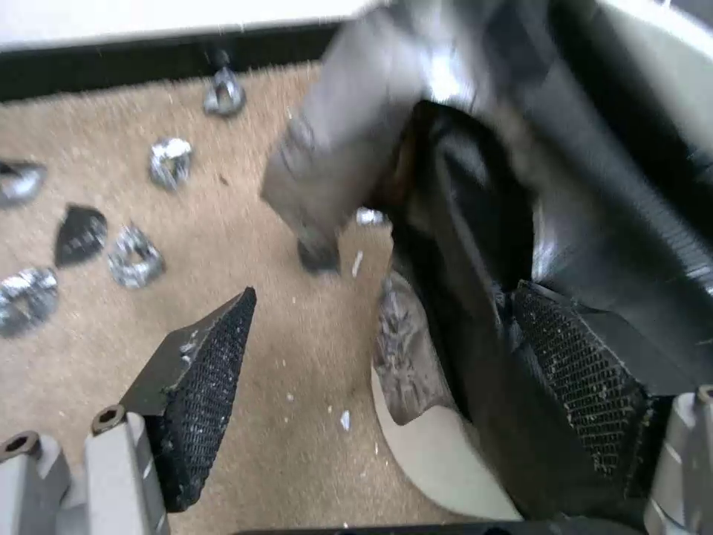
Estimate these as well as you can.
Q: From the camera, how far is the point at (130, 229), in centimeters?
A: 41.8 cm
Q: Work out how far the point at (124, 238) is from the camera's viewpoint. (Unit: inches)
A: 16.2 in
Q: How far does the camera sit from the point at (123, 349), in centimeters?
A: 37.1 cm
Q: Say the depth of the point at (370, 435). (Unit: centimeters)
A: 38.3 cm
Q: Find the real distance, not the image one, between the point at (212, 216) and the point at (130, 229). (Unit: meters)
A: 0.091 m
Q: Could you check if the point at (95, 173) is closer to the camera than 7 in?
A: No
